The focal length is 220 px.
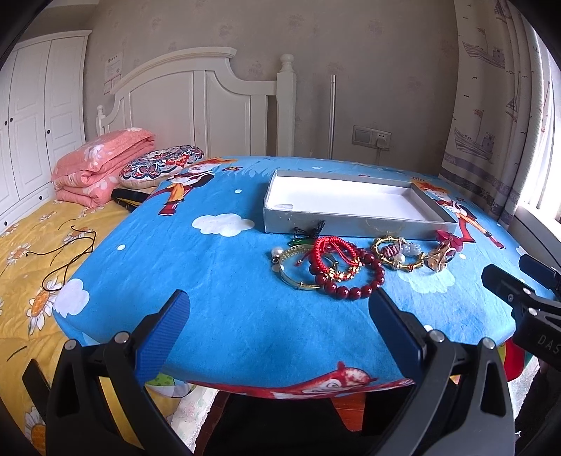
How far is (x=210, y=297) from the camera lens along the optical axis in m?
0.186

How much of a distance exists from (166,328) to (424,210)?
42.4cm

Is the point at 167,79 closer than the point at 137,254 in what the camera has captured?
No

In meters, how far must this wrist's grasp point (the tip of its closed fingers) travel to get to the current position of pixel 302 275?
0.086

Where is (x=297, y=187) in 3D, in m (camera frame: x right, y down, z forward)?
(0.032, -0.079, 0.391)

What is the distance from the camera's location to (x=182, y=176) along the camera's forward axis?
0.457 m

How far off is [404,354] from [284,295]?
0.134 metres

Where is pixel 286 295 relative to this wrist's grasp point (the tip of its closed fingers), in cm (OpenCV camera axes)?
(0.6, 2.4, 6.2)

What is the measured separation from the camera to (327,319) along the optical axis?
16.9cm

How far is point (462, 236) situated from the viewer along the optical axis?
280mm

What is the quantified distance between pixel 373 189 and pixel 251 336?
36.5 centimetres

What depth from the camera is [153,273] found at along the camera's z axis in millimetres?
206

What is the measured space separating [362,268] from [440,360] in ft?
0.586

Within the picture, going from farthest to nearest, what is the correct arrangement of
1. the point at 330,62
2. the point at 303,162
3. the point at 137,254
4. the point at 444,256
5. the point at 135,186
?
the point at 330,62 > the point at 135,186 > the point at 303,162 > the point at 137,254 > the point at 444,256

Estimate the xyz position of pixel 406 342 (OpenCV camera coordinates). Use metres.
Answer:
(0.049, 0.043, 0.066)

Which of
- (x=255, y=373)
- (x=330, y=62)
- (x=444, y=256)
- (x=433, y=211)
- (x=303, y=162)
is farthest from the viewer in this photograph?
(x=330, y=62)

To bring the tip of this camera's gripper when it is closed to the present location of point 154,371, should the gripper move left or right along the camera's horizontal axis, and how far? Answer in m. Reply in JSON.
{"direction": "left", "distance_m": 0.050}

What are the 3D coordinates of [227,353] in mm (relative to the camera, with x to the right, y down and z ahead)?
(-39, 92, 140)

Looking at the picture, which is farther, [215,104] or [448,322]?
[215,104]

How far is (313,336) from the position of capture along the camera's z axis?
0.155 meters

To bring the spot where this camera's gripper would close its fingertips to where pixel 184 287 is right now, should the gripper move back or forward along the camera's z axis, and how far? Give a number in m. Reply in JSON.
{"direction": "forward", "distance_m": 0.063}

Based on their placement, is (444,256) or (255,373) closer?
(255,373)

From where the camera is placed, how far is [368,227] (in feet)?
0.856

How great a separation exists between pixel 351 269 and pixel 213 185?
32.3 cm

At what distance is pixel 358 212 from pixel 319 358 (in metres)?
0.244

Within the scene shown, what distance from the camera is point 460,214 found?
13.99 inches

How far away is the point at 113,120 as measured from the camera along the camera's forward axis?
3.516ft
